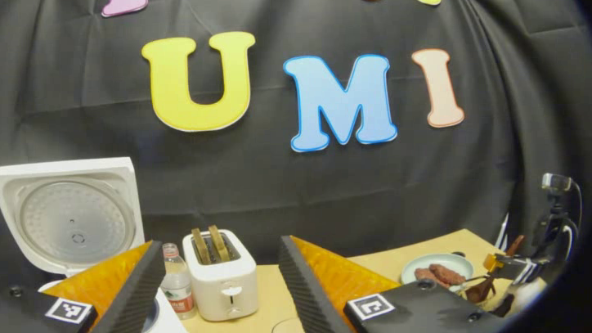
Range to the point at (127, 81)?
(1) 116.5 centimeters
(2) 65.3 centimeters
(2) 65.3 centimeters
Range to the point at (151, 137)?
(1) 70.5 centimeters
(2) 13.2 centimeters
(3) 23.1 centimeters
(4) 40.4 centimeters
(1) 70.5 centimeters
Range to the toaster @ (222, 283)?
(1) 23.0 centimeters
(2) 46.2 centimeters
(2) 46.2 centimeters
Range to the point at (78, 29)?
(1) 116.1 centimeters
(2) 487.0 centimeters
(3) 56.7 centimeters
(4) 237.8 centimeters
(3) 56.7 centimeters
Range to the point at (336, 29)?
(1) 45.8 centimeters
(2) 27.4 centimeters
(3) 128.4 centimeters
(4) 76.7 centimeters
(4) 76.7 centimeters
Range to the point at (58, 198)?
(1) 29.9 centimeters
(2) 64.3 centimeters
(1) 29.9 centimeters
